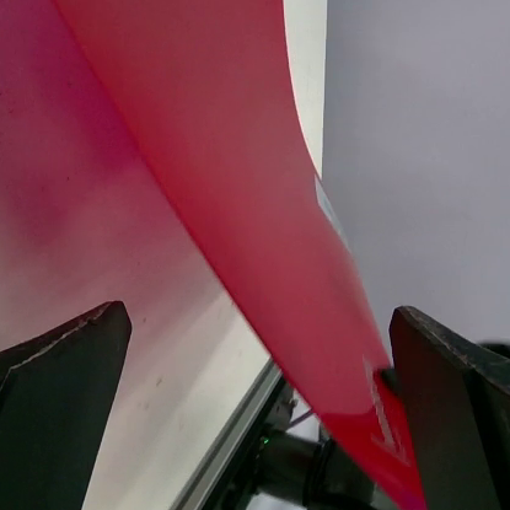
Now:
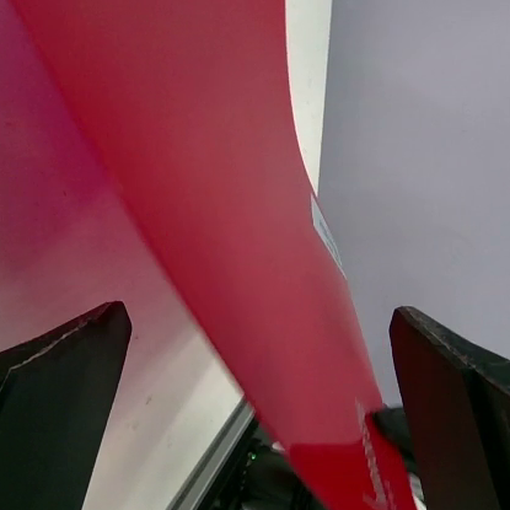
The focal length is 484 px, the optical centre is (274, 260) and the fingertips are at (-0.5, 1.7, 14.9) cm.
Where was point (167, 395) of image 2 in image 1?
[177, 375]
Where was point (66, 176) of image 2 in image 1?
[70, 163]
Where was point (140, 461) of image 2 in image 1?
[152, 440]
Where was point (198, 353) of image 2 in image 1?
[208, 329]
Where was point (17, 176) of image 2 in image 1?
[22, 163]
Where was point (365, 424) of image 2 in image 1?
[373, 379]
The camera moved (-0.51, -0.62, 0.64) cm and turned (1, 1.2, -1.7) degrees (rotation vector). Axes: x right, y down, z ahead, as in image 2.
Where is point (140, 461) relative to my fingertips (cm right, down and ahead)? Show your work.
Match in image 1: (152, 440)
Lens distortion: small
Without the rotation = (152, 440) rotated by (-1, -1.2, 1.7) degrees = (135, 447)
Disparity in y = 447 − 461 = -14 px
Pixels from centre = 447 − 260 = 187 px
Depth = (focal length × move down − pixels from centre × move ahead) / disparity = (484 × (-0.62) − 187 × 0.64) / (-14) = (-300.08 − 119.68) / (-14) = -419.76 / (-14) = 30.0 cm
Right of the camera ≈ -8.4 cm
Down from the camera ≈ 12.6 cm
Offset = (right, down, depth) − fingertips = (-8.4, 12.6, 30.0) − (-0.5, 1.7, 14.9) = (-7.9, 10.9, 15.1) cm
Would closing now pinch that exact spot? no
